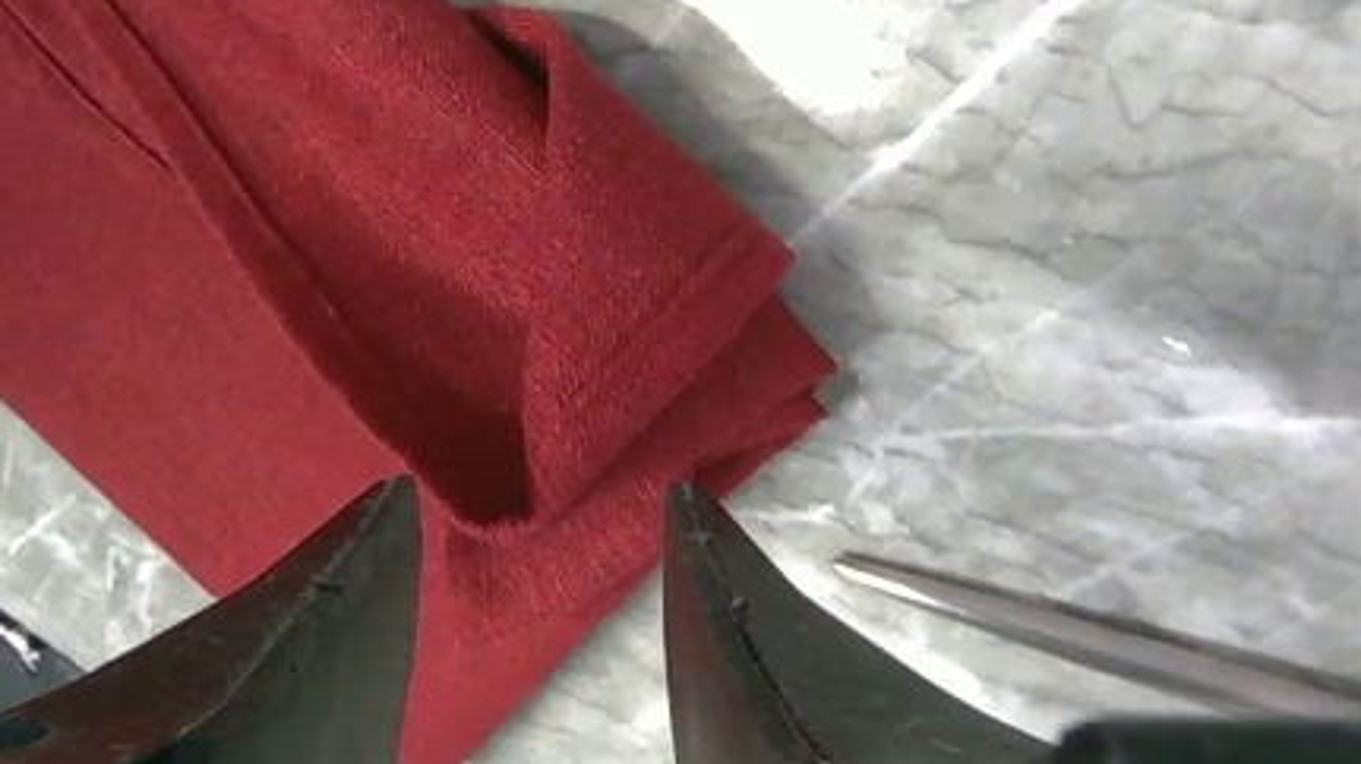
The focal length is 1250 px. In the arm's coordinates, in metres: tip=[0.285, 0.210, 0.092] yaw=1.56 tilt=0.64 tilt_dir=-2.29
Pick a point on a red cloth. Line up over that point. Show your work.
Red cloth: pixel (285, 228)
Spot straight below the gripper: (706, 357)
Gap right in the picture ≈ -0.092 m
Gap up in the picture ≈ -0.001 m
Picture right, in the arm's axes = (cos(yaw), sin(yaw)) = (cos(1.56), sin(1.56)) = (0.011, 1.000)
Picture up, in the arm's axes = (-sin(yaw), cos(yaw)) = (-1.000, 0.011)
Move = gap right × picture right + gap up × picture up = -0.092 × (0.011, 1.000) + (-0.001) × (-1.000, 0.011) = (0.000, -0.092) m
Goal = tip + move = (0.285, 0.210) + (0.000, -0.092) = (0.285, 0.118) m
Length of the move = √(0.000² + (-0.092)²) = 0.092 m
Lined up before moving (within 0.02 m)? 0.092 ≥ 0.02, so no
